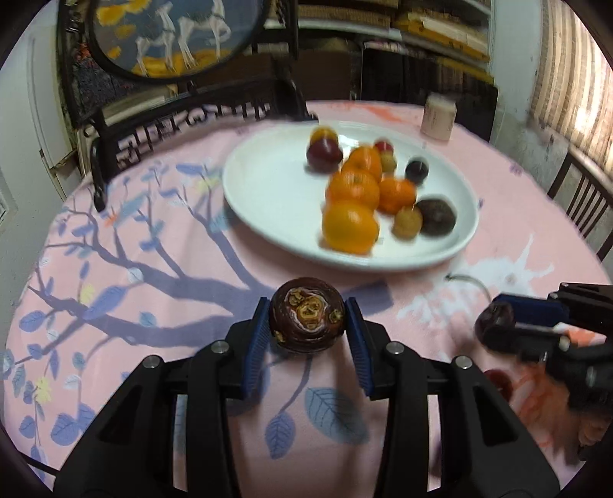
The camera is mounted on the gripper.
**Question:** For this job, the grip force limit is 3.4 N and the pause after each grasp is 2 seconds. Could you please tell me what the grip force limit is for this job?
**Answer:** The grip force limit is 3.4 N.

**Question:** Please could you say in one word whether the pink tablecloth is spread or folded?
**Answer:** Spread

**Question:** At what distance from the camera does the spot at <274, 41> appear? Reply in plain English.
**Answer:** From the lens, the spot at <274, 41> is about 80.4 centimeters away.

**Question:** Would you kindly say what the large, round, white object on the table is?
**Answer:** It is a white bowl with fruit in it.

**Question:** Can you estimate how far the white plate at <268, 184> is from the spot at <274, 41>? Reply in plain English.
**Answer:** A string stretched from the spot at <274, 41> to the white plate at <268, 184> would measure 106.4 centimeters.

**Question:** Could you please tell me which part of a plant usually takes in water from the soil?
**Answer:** The roots usually take in water from the soil.

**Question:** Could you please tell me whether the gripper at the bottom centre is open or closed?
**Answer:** Partly open, around an object

**Question:** Distance of the white plate at <268, 184> from the lens? Reply in plain English.
**Answer:** Relative to the camera, the white plate at <268, 184> sits at a depth of 23.3 centimeters.

